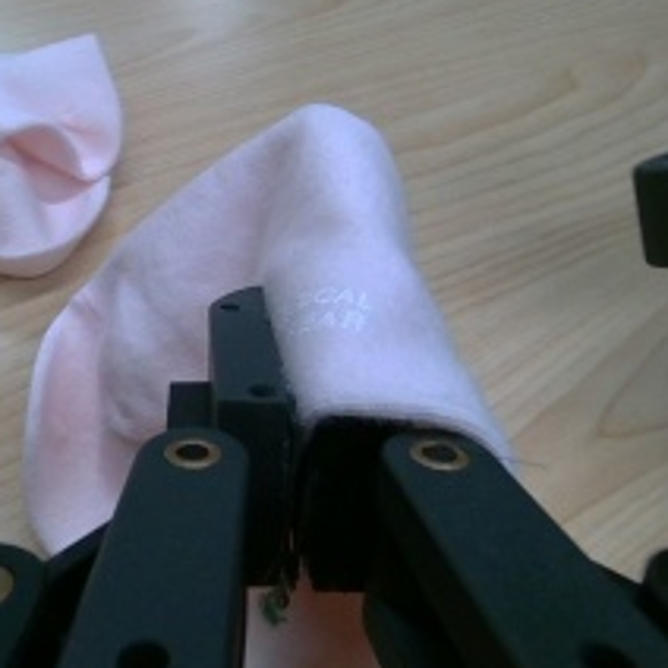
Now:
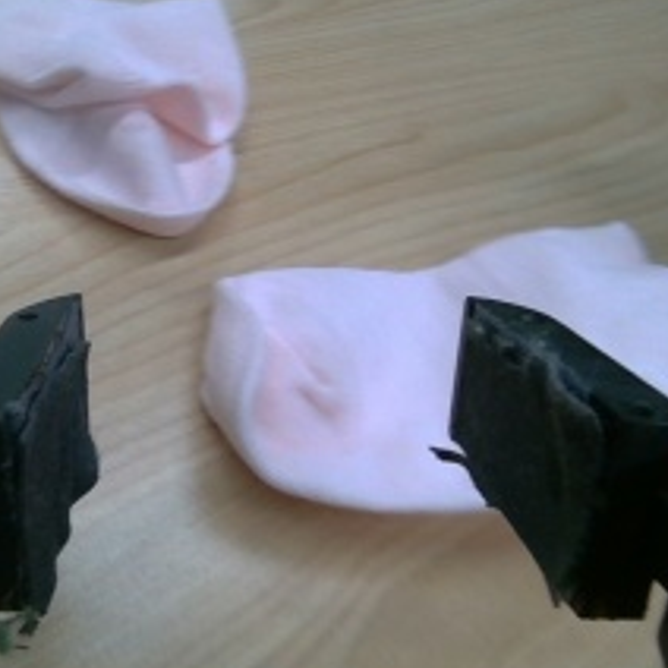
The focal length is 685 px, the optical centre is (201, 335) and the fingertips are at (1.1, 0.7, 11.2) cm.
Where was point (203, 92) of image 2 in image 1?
[70, 131]
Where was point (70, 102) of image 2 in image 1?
out of view
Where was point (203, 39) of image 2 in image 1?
[79, 78]
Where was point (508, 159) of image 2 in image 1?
[427, 156]
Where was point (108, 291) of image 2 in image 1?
out of view
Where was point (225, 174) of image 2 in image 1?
[95, 209]
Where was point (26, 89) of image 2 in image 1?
out of view
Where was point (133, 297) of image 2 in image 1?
out of view
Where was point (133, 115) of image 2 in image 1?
out of view
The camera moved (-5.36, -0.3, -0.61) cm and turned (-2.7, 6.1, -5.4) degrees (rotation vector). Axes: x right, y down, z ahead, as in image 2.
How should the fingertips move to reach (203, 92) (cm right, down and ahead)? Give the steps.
Same point in image 1: (70, 131)
Lens distortion: small
Corrected for the turn = (70, 131) rotated by (2.7, -6.1, 5.4) degrees = (12, 74)
Disparity in x = 12 - 203 = -191 px
Pixels from centre = 12 - 201 = -189 px
Depth = (focal length * move right - pixels from centre * move ahead) / disparity = (685 * (-5.36) - (-189) * (-0.61)) / (-191) = (-3671.6 - 115.29) / (-191) = -3786.89 / (-191) = 19.8 cm
Right of the camera = (x - centre x) * depth / focal length = (203 - 201) * 19.8 / 685 = 0.1 cm
Down from the camera = (y - centre y) * depth / focal length = (92 - 335) * 19.8 / 685 = -7.0 cm
Offset = (right, down, depth) - fingertips = (0.1, -7.0, 19.8) - (1.1, 0.7, 11.2) = (-1.0, -7.7, 8.6) cm
Would closing now pinch that exact spot? no
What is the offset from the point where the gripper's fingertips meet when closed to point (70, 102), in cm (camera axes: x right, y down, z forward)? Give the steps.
Same point in image 1: out of view, so can't triangulate
Depth ~ 18.6 cm
Right of the camera = (x - centre x) * depth / focal length = (70 - 201) * 18.6 / 685 = -3.6 cm
Down from the camera = (y - centre y) * depth / focal length = (102 - 335) * 18.6 / 685 = -6.3 cm
Offset = (right, down, depth) - fingertips = (-3.6, -6.3, 18.6) - (1.1, 0.7, 11.2) = (-4.7, -7.0, 7.4) cm
Would closing now pinch that exact spot? no
